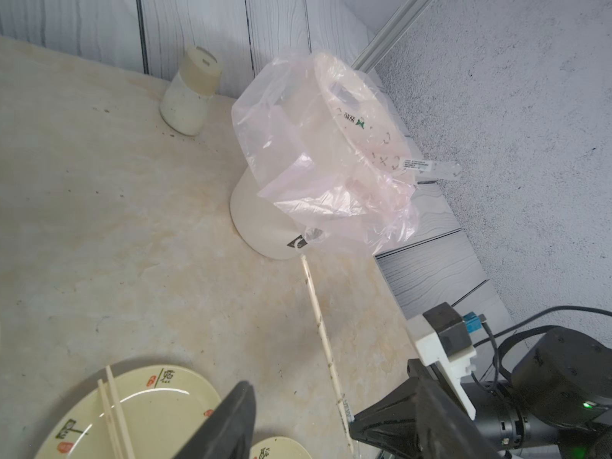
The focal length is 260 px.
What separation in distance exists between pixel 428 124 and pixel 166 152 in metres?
0.56

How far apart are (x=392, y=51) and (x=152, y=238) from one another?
0.67m

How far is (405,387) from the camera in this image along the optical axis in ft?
0.78

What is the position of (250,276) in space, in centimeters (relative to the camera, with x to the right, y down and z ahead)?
(-8.3, 7.1, 40.5)

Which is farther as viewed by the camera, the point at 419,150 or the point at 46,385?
the point at 419,150

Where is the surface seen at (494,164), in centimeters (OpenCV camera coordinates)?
(41.2, -13.2, 52.9)

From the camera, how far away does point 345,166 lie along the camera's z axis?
0.27 m

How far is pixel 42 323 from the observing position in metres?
0.25

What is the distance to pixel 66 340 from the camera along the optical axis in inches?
10.03

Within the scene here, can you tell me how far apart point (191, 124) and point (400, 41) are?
53.8cm

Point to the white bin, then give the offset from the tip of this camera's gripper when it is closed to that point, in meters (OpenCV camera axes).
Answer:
(257, 222), offset (-0.077, -0.064, 0.294)

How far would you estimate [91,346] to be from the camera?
0.26m

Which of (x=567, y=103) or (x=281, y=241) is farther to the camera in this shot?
(x=567, y=103)

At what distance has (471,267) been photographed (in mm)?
581

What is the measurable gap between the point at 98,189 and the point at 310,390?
0.38 m

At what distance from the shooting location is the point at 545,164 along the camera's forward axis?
0.47m

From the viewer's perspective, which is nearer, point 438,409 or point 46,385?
point 438,409

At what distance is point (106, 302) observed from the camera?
285 mm
